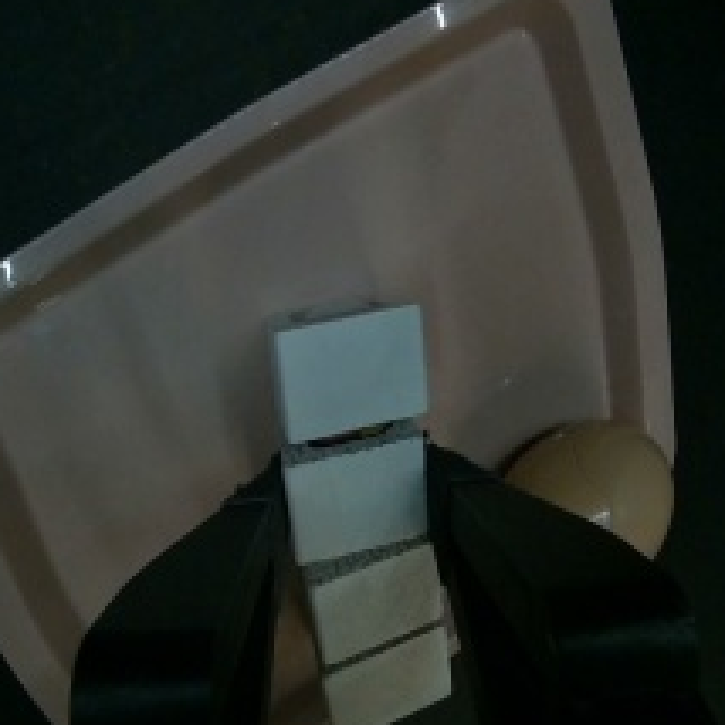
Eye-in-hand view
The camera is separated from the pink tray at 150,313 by 14.9 cm.
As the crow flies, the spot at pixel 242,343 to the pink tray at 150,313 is 2.6 cm.
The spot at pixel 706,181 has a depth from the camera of 17.8 cm.
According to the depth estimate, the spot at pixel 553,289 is 17.4 cm from the camera.
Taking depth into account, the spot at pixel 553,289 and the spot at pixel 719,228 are 6.1 cm apart.
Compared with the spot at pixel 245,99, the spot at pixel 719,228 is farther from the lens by 3.8 cm.
